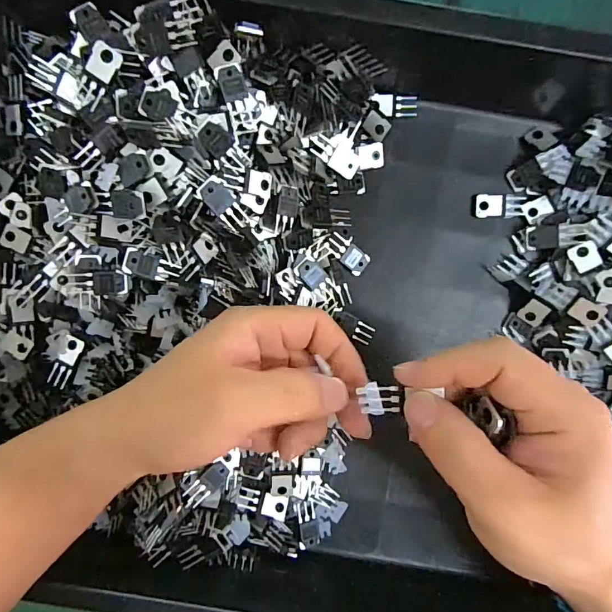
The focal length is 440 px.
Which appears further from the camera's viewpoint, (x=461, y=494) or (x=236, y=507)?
(x=236, y=507)

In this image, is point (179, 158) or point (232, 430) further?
point (179, 158)

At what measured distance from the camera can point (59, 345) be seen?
0.28 m

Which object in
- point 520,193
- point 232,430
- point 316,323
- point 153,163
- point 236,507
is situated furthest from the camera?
point 520,193

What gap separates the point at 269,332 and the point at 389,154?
0.17 metres

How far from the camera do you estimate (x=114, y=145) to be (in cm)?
25.4

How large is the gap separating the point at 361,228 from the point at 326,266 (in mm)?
39

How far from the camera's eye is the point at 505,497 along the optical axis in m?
0.18

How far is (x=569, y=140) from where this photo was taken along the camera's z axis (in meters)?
0.32

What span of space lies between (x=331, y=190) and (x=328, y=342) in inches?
5.29

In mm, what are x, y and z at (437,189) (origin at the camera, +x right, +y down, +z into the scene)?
(92, -81, 322)

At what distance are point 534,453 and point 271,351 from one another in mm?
120

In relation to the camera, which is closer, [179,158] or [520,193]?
[179,158]

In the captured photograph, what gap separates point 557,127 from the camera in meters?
0.32

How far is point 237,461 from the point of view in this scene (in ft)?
0.96

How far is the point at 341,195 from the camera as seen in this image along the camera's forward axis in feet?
1.03

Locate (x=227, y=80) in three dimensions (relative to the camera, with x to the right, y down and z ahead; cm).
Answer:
(-4.6, -12.9, 25.7)

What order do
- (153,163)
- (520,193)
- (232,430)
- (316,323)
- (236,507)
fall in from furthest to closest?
1. (520,193)
2. (236,507)
3. (153,163)
4. (316,323)
5. (232,430)

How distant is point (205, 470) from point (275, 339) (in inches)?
4.87

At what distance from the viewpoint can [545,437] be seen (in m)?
0.18

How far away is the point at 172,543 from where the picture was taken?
28.6 centimetres

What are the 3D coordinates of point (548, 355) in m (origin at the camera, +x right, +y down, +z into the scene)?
(0.163, 0.034, 0.309)

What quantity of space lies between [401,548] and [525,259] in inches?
8.97
